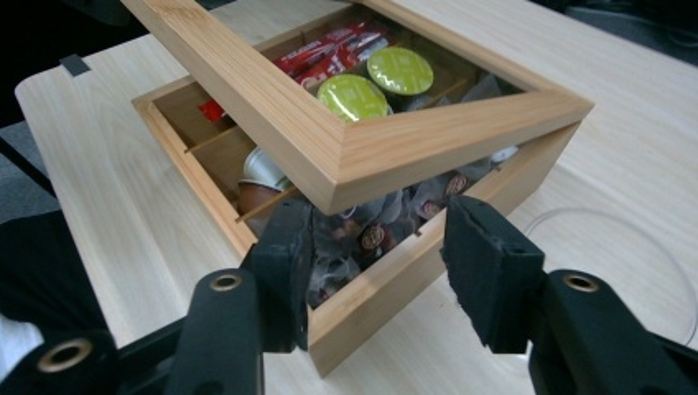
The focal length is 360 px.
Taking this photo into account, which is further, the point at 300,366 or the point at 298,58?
the point at 298,58

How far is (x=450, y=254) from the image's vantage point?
0.095 metres

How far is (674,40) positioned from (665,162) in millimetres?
1810

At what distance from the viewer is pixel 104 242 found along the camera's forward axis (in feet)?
0.912

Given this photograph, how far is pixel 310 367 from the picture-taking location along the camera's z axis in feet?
0.726

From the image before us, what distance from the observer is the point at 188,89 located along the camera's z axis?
0.275 m

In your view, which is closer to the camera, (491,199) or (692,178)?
(491,199)

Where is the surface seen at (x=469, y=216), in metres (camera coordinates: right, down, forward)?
(0.029, 0.005, 0.087)

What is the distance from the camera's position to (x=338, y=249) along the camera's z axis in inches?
8.42

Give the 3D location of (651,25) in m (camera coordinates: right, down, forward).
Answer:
(1.389, -0.788, 1.633)

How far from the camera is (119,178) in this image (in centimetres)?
31.6

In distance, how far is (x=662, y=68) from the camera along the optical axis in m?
0.397

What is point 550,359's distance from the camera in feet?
0.218

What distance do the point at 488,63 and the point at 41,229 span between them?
0.424 m

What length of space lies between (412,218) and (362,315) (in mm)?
60

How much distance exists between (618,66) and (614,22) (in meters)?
1.711

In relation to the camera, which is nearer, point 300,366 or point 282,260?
point 282,260
